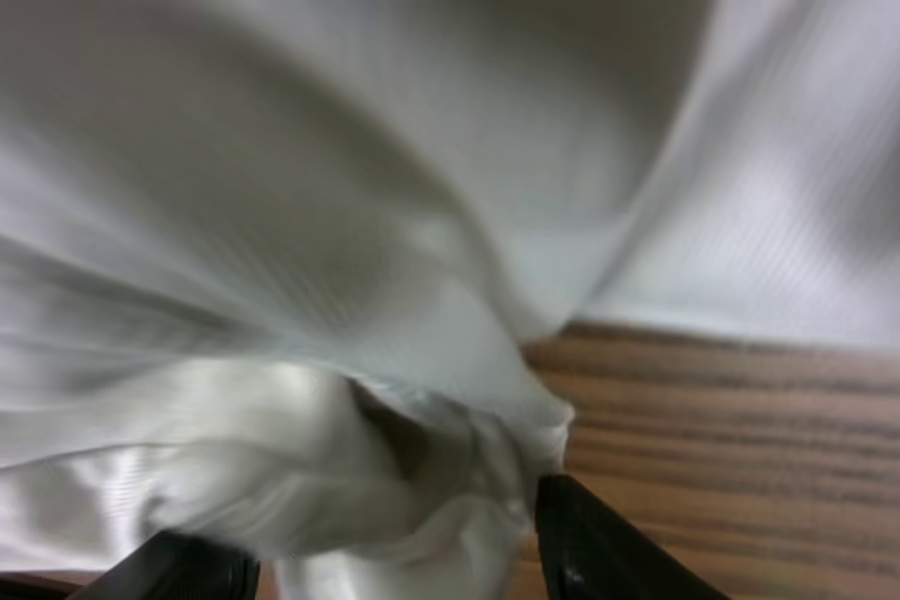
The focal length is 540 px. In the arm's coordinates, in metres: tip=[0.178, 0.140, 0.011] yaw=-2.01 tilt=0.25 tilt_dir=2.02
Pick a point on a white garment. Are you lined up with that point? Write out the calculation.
White garment: pixel (242, 200)
Where the gripper would land: (418, 444)
Gap right in the image ≈ -0.029 m
Gap up in the image ≈ 0.046 m
Image right, in the arm's axes = (cos(yaw), sin(yaw)) = (cos(-2.01), sin(-2.01)) = (-0.425, -0.905)
Image up, in the arm's axes = (-sin(yaw), cos(yaw)) = (0.905, -0.425)
Move = gap right * image right + gap up * image up = -0.029 * (-0.425, -0.905) + 0.046 * (0.905, -0.425) = (0.054, 0.007) m
Goal = tip + move = (0.178, 0.140) + (0.054, 0.007) = (0.232, 0.147) m
Length of the move = sqrt(0.054^2 + 0.007^2) = 0.054 m
Lined up (within 0.02 m)? 0.054 >= 0.02, so no
